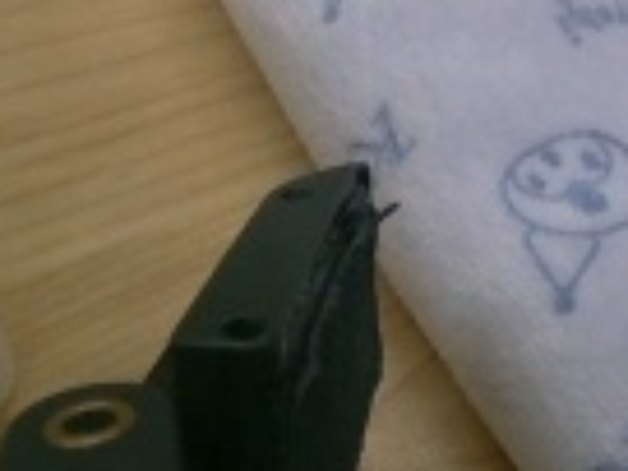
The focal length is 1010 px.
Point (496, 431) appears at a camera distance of 132 millimetres.
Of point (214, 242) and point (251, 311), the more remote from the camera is point (214, 242).
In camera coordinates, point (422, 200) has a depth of 136 millimetres.
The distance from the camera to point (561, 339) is 124 millimetres.
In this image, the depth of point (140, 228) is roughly 161 millimetres.
